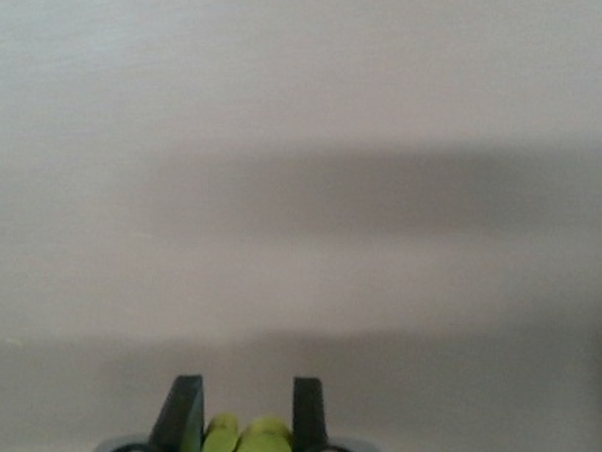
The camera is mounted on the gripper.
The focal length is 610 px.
<question>Estimate how far from the lens the surface at (540, 347) is.
1. 0.40 m
2. 0.12 m
3. 0.22 m
4. 0.72 m</question>
<answer>3</answer>
<question>Using depth, how far is the surface at (135, 97) from the surface at (235, 72)?</question>
<answer>0.03 m.</answer>
<question>Next, the distance between the surface at (422, 419) and the surface at (183, 152).
1. 0.07 m
2. 0.13 m
3. 0.23 m</question>
<answer>2</answer>
<question>Estimate the camera's range to the surface at (183, 152).
1. 0.20 m
2. 0.09 m
3. 0.02 m
4. 0.04 m</question>
<answer>1</answer>
<question>Tell me how far into the scene the surface at (422, 419) sits, measured from the camera.
1. 0.13 m
2. 0.22 m</question>
<answer>2</answer>
<question>Range to the surface at (235, 72)?
1. 0.07 m
2. 0.04 m
3. 0.20 m
4. 0.11 m</question>
<answer>3</answer>
<question>Depth estimate for the surface at (114, 338), please.
1. 0.21 m
2. 0.11 m</question>
<answer>1</answer>
